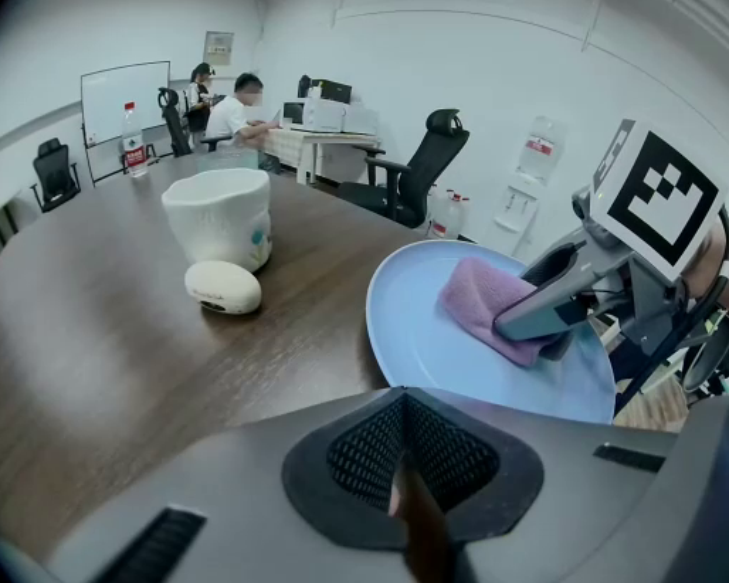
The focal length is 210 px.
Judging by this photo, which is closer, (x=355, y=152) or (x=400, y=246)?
(x=400, y=246)

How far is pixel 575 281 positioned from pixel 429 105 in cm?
239.7

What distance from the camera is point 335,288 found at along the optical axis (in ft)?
0.714

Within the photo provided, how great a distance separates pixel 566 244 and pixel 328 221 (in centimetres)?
30.3

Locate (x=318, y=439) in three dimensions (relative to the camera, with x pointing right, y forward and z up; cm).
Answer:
(-1.8, 6.8, -5.2)

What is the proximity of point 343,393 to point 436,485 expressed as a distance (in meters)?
0.083

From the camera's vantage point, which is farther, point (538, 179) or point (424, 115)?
point (424, 115)

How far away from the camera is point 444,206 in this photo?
170.9 cm

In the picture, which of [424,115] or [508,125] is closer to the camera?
[508,125]

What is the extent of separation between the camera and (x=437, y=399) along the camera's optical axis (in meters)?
0.091

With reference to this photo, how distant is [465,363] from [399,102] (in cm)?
259.2

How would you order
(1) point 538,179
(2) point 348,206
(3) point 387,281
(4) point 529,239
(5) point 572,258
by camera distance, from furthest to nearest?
1. (4) point 529,239
2. (1) point 538,179
3. (2) point 348,206
4. (3) point 387,281
5. (5) point 572,258

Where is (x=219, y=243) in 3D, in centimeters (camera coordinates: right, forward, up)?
(-12.6, 17.0, 4.0)

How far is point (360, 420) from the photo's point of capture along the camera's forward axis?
80 millimetres

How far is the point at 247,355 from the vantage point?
154mm

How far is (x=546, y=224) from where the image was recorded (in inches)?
54.72

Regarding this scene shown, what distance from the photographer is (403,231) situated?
1.074 feet

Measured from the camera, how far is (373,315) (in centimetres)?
15.4

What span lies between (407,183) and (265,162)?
1.325 meters

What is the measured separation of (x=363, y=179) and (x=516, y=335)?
2847 mm

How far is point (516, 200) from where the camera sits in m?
1.413

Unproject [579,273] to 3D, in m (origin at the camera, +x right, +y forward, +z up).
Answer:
(0.138, 0.097, 0.012)

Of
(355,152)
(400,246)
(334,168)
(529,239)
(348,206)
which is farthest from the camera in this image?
(334,168)
